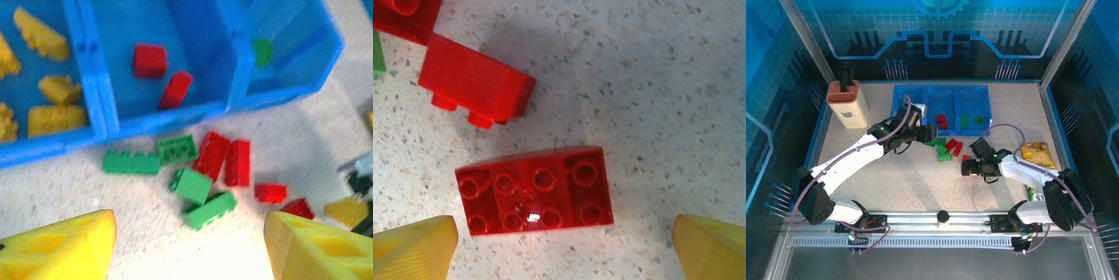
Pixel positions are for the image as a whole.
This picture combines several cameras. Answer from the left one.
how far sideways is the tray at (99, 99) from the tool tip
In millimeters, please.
left 81
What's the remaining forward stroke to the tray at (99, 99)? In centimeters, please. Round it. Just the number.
13
